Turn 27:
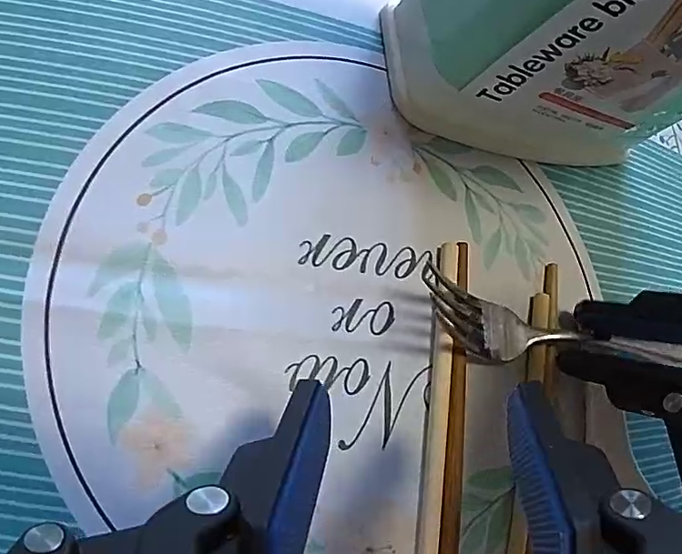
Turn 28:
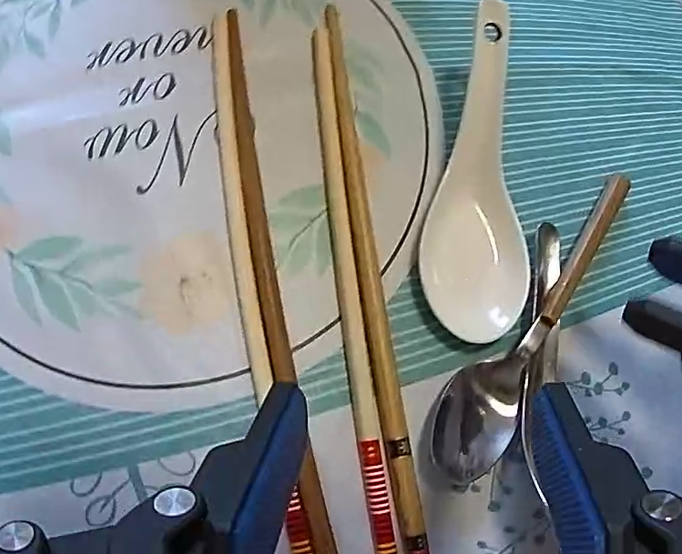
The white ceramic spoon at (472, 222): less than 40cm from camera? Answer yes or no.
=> yes
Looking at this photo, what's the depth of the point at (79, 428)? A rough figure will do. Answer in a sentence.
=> By my estimate, the point at (79, 428) is 15cm from the camera.
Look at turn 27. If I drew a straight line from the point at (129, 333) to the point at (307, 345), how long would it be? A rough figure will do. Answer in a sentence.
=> The distance of the point at (129, 333) from the point at (307, 345) is about 5cm.
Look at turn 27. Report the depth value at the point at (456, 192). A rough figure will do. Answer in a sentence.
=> Measured from the camera, the point at (456, 192) is 20cm away.
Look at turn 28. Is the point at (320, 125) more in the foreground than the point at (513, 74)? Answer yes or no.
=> yes
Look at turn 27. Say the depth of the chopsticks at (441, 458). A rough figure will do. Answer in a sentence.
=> The estimated depth of the chopsticks at (441, 458) from the camera is 16cm.
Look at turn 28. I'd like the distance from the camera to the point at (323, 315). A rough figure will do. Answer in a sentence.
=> The scene depth at the point at (323, 315) is 18cm.
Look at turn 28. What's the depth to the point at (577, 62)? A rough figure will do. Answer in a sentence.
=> The point at (577, 62) appears at a camera distance of 24cm.
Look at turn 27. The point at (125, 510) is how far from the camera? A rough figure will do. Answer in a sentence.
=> The z-distance from the camera to the point at (125, 510) is 13cm.
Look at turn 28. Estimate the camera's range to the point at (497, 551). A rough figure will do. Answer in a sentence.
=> The distance from the camera to the point at (497, 551) comes out to 17cm.
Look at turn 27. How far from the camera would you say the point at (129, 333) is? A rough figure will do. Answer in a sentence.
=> In camera coordinates, the point at (129, 333) has a depth of 14cm.
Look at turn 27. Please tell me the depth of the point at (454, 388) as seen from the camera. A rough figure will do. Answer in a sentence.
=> The camera sees the point at (454, 388) at a depth of 17cm.
